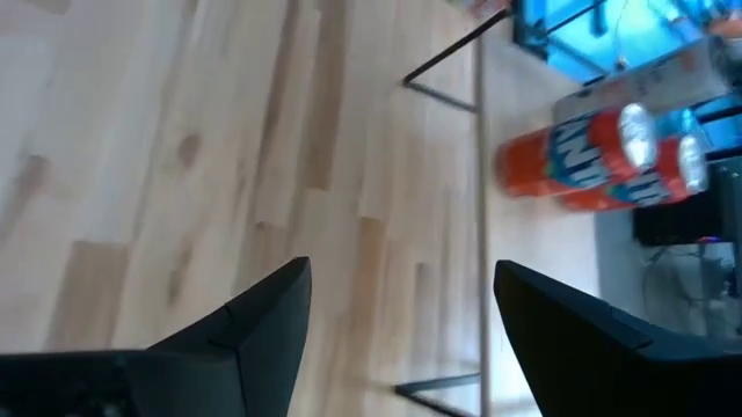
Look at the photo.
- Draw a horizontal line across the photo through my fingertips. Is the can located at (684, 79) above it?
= yes
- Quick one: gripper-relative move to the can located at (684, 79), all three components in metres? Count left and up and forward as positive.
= (-0.274, 0.047, 0.270)
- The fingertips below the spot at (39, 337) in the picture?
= no
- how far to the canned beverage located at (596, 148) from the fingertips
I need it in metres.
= 0.252
